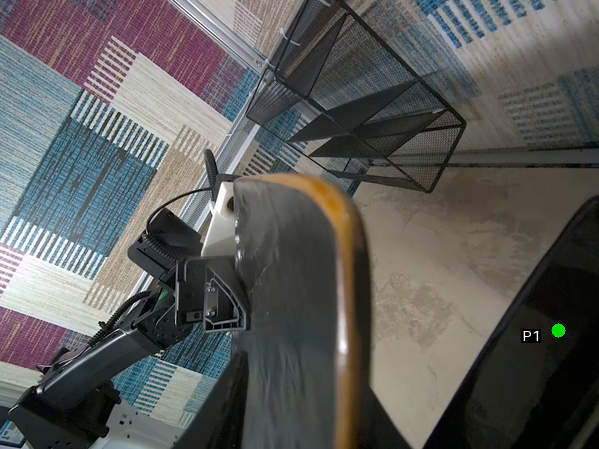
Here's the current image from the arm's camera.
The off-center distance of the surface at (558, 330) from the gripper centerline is 13.5 cm right.
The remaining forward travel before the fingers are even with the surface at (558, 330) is 3.0 cm.
